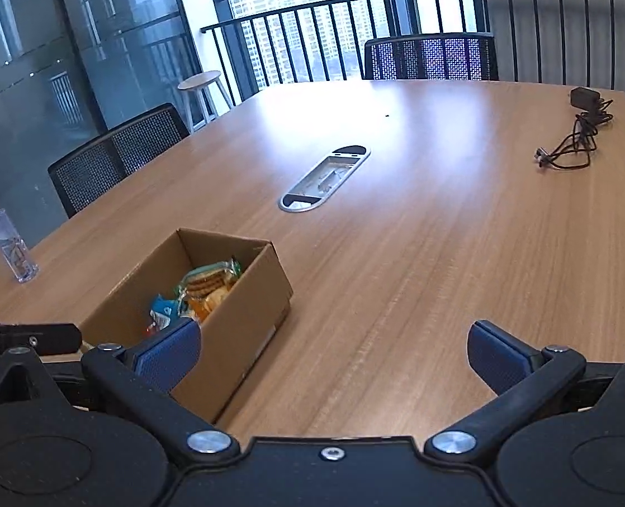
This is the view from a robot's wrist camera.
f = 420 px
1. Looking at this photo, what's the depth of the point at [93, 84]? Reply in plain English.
Looks like 2.01 meters.
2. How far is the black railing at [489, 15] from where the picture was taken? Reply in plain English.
1.52 meters, roughly.
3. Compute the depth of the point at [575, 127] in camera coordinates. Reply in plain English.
0.67 meters.
